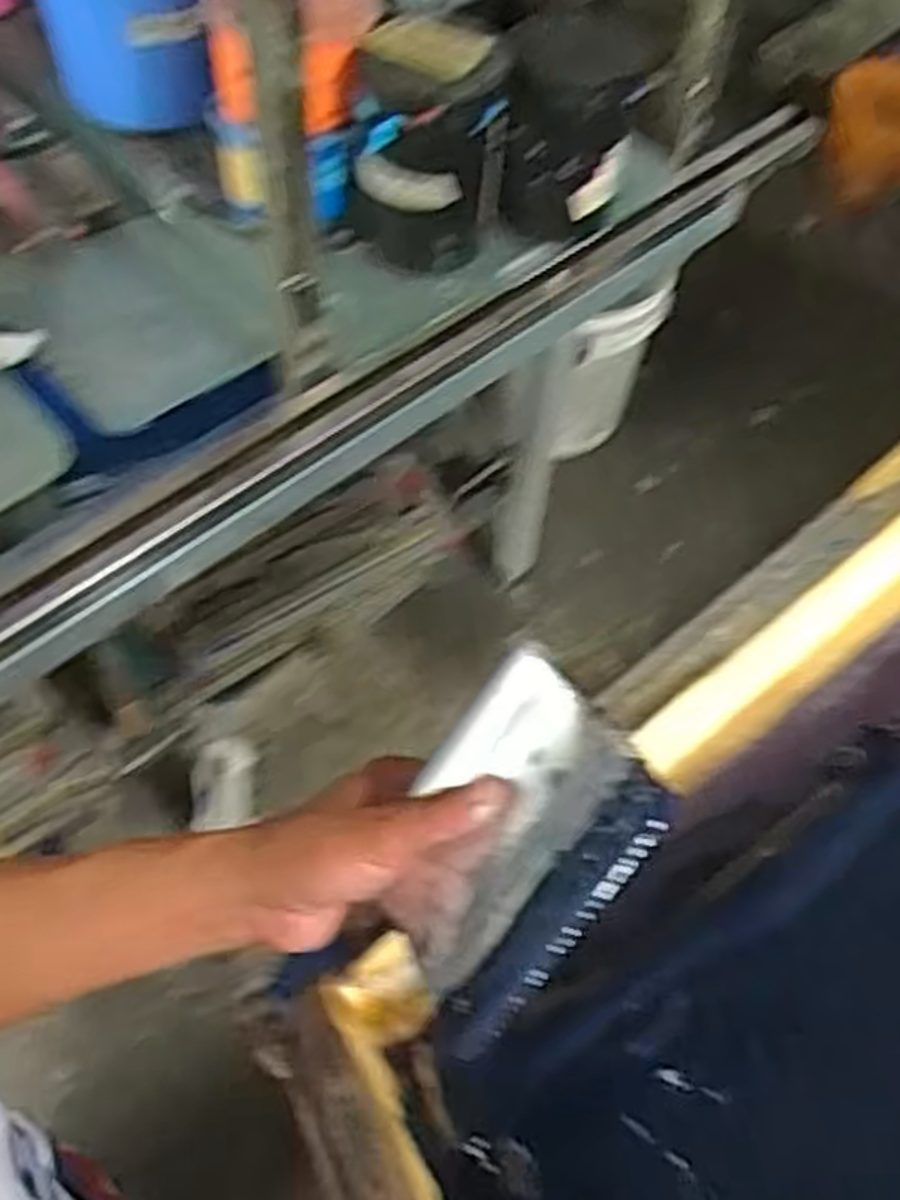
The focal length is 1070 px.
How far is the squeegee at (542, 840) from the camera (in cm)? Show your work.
Edges: (668, 788), (443, 1054)
Real size ≈ 14.4 cm
Apparent size = √((668 − 443)² + (1054 − 788)²) = 348 px
Depth = focal length × real size / apparent size = 1070 × 14.4 / 348 = 44.3 cm
